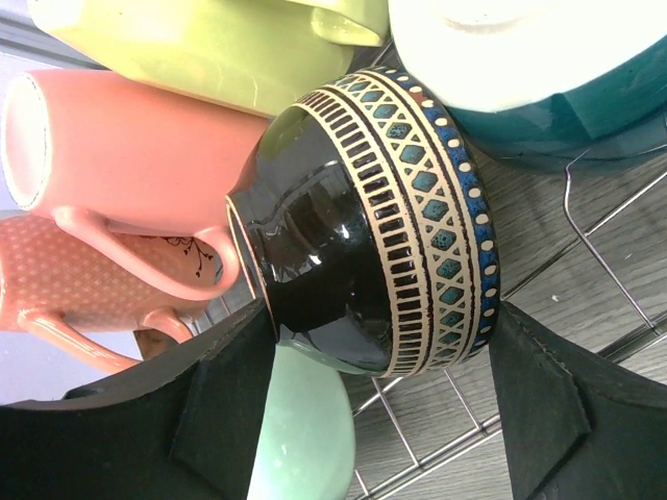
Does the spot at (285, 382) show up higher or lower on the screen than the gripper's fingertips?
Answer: lower
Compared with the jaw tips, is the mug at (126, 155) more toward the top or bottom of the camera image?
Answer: top
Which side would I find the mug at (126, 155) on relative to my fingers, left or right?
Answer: left
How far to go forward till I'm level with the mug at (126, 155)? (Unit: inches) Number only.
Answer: 2.8
